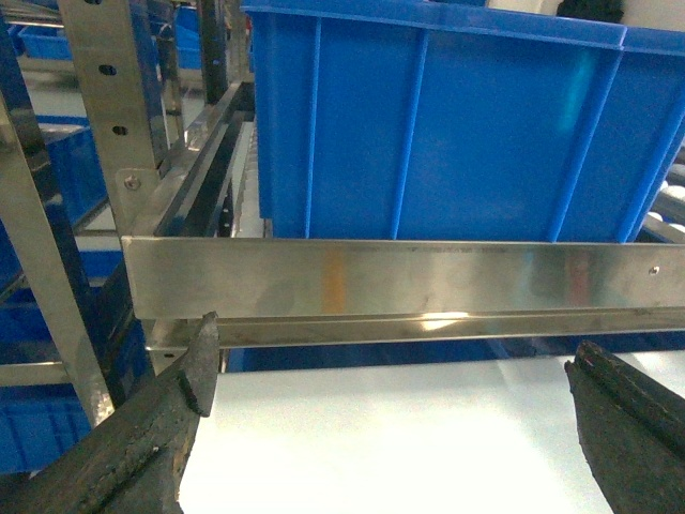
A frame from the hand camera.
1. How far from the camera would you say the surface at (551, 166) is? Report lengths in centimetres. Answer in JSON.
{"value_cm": 31.8}
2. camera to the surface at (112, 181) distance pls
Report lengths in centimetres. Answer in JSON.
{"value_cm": 39.1}
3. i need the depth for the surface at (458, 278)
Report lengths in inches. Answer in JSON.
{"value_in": 13.6}
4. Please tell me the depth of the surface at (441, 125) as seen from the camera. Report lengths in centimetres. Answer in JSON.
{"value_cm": 29.1}
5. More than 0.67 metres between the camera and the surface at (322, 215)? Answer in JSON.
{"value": false}
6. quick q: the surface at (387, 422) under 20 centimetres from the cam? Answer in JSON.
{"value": false}
